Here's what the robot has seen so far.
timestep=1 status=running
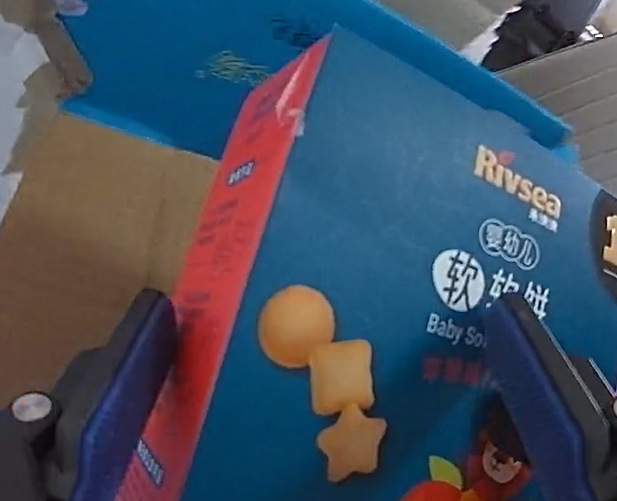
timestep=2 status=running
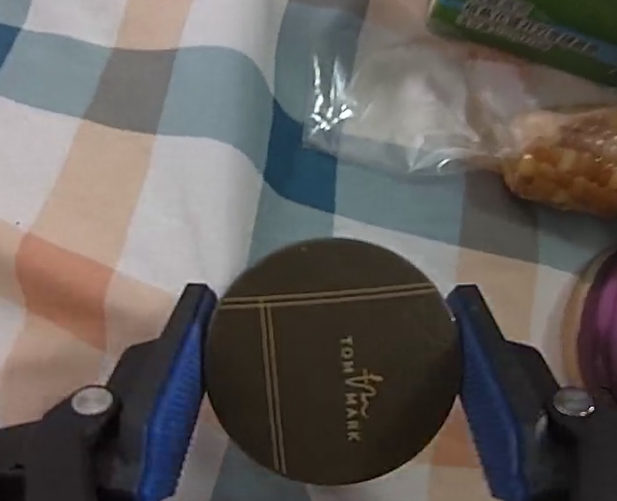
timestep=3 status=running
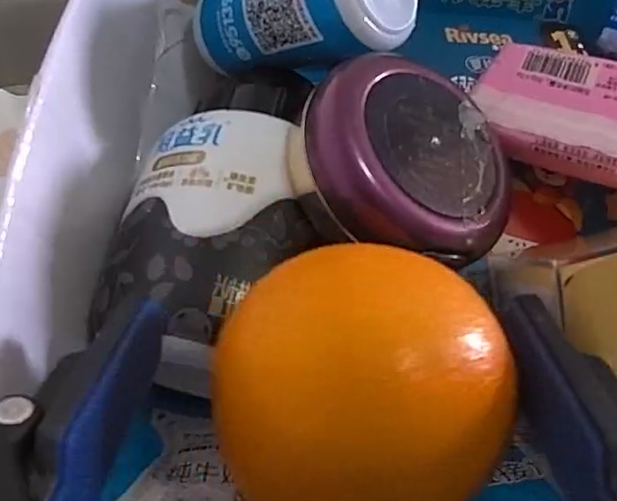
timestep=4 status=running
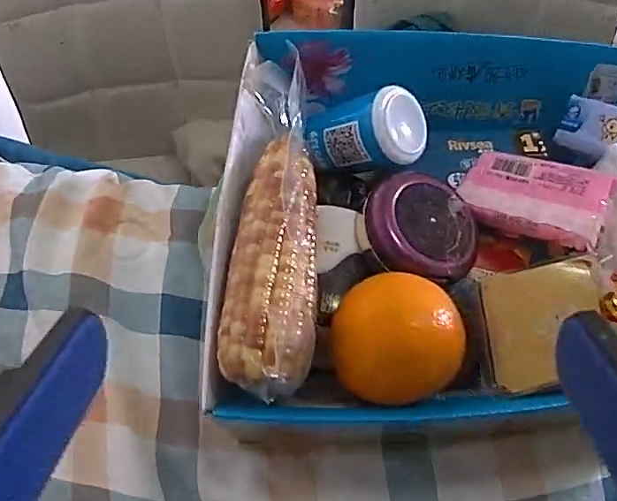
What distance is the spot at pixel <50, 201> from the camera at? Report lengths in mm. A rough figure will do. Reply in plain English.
Along the camera's viewing axis, the spot at pixel <50, 201> is 391 mm out.

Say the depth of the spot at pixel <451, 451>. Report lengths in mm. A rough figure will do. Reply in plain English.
The distance between the camera and the spot at pixel <451, 451> comes out to 333 mm.

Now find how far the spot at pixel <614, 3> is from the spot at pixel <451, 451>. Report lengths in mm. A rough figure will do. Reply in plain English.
The spot at pixel <614, 3> lies at a distance from the spot at pixel <451, 451> of about 562 mm.

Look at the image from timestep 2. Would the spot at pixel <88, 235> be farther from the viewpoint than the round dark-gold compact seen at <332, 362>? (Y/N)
Y

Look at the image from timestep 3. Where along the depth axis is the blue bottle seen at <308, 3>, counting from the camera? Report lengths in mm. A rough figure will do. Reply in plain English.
The depth of the blue bottle seen at <308, 3> is 158 mm.

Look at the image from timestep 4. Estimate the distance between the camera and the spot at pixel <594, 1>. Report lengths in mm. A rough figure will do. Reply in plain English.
Along the camera's viewing axis, the spot at pixel <594, 1> is 554 mm out.

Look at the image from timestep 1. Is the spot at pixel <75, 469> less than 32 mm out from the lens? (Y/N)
N

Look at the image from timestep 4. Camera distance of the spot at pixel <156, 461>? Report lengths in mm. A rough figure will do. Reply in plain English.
The depth at the spot at pixel <156, 461> is 320 mm.

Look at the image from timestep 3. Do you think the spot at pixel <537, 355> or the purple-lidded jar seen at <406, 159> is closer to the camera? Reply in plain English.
Of the spot at pixel <537, 355> and the purple-lidded jar seen at <406, 159>, nearest the camera position is the spot at pixel <537, 355>.

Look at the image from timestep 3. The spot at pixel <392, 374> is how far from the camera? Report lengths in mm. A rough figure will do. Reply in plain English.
The spot at pixel <392, 374> is at a depth of 89 mm.

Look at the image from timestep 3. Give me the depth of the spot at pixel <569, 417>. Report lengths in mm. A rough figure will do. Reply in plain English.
From the lens, the spot at pixel <569, 417> is about 77 mm away.

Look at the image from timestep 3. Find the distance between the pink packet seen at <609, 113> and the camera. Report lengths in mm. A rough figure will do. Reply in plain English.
Measured from the camera, the pink packet seen at <609, 113> is 159 mm away.

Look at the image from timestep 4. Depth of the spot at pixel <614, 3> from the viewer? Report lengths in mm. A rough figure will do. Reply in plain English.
The range from the camera to the spot at pixel <614, 3> is 546 mm.

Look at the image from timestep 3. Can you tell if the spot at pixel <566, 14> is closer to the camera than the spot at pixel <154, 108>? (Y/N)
N

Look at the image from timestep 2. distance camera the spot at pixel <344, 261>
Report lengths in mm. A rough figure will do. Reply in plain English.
The depth of the spot at pixel <344, 261> is 105 mm.

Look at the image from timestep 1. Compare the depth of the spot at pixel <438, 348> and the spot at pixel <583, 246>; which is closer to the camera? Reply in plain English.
Of the spot at pixel <438, 348> and the spot at pixel <583, 246>, the one in front from the camera's view is the spot at pixel <438, 348>.

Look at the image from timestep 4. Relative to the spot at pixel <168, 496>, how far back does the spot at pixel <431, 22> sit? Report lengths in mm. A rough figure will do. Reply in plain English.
From the camera, the spot at pixel <431, 22> is more distant than the spot at pixel <168, 496> by 312 mm.

